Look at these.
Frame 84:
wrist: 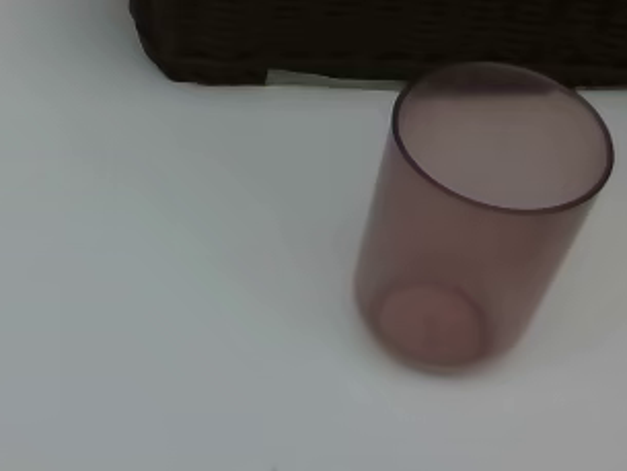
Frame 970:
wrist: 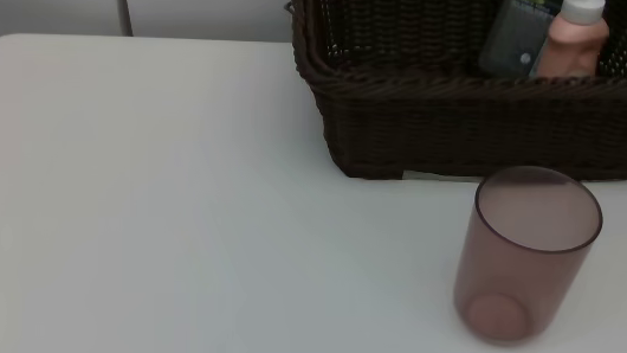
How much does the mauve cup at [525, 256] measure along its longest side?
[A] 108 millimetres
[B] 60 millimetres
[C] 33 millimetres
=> [A]
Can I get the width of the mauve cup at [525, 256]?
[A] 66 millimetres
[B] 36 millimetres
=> [A]
